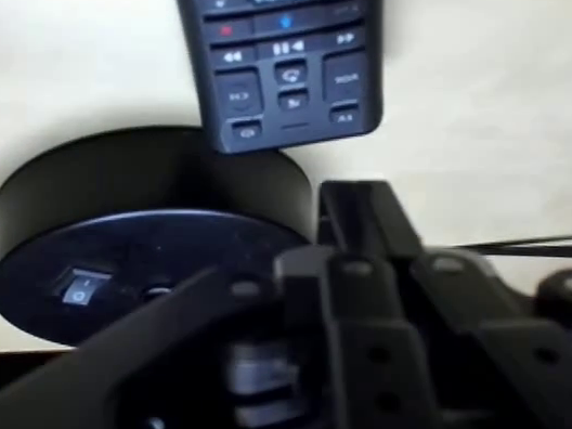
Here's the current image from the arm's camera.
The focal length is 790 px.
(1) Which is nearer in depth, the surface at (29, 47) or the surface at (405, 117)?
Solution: surface at (29, 47)
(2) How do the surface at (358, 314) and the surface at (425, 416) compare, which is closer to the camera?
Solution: surface at (425, 416)
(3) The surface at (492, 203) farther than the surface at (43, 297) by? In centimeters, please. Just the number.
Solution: 4.8
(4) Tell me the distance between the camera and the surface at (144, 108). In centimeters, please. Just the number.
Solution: 23.6
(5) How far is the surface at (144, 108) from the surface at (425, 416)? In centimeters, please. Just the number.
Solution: 16.6
